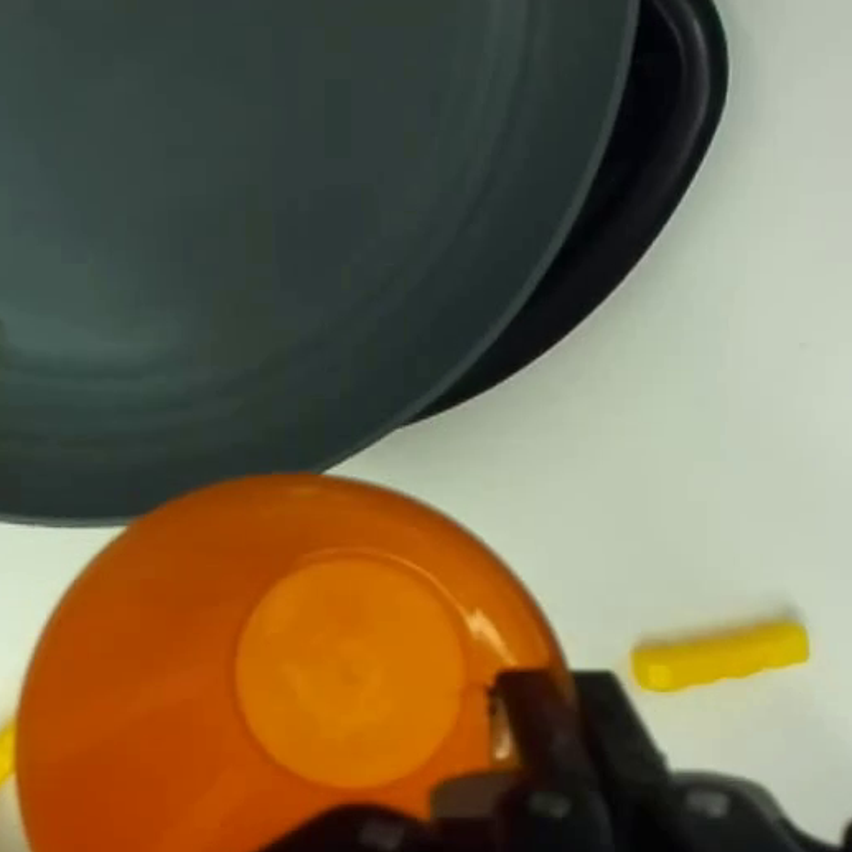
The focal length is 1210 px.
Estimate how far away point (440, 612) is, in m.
0.179
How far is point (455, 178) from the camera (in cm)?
30.0
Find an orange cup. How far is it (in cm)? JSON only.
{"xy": [277, 645], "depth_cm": 18.0}
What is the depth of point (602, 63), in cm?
27.3
